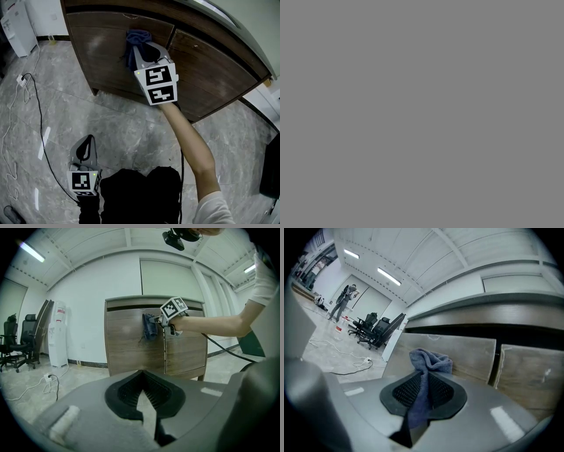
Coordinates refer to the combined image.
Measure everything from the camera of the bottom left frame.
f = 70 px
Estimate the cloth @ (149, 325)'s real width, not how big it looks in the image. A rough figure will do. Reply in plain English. About 8 centimetres across.
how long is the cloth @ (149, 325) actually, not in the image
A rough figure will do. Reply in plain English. I'd say 15 centimetres.
